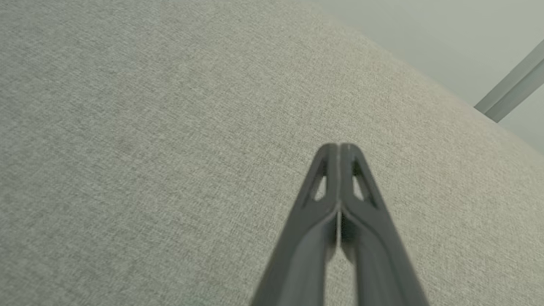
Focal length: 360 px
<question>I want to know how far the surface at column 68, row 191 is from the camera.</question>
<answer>I'd estimate 173 mm.</answer>
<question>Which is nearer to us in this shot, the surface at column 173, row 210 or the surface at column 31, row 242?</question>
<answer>It looks like the surface at column 31, row 242 is nearer.</answer>
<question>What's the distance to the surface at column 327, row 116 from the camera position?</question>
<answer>Looks like 271 mm.</answer>
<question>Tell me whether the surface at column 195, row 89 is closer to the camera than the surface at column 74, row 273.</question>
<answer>No.</answer>
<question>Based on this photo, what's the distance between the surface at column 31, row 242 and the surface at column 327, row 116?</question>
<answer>It comes to 192 mm.</answer>
